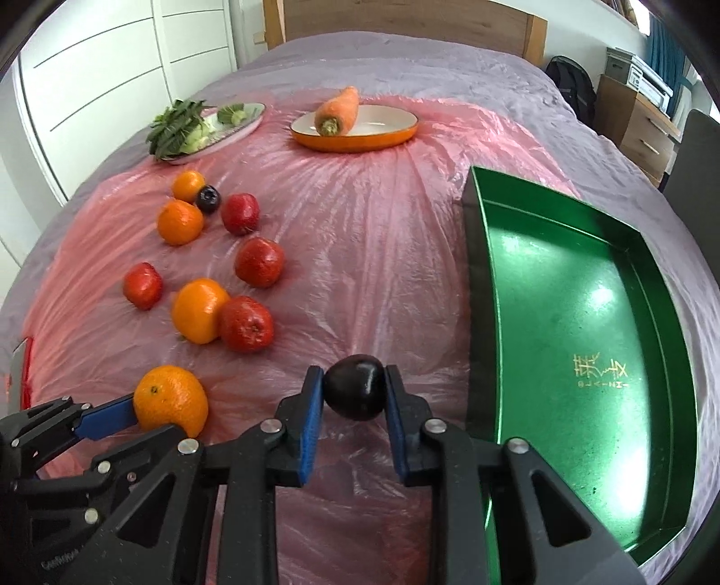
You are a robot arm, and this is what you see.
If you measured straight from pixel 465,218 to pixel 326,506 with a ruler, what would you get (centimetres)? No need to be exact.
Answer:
20 cm
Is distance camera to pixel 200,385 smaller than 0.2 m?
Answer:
Yes
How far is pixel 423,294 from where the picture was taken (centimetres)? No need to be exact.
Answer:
16 cm
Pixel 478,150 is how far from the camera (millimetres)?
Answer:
241 mm
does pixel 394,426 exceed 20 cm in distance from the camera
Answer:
No
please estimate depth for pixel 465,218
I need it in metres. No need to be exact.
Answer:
0.19 m
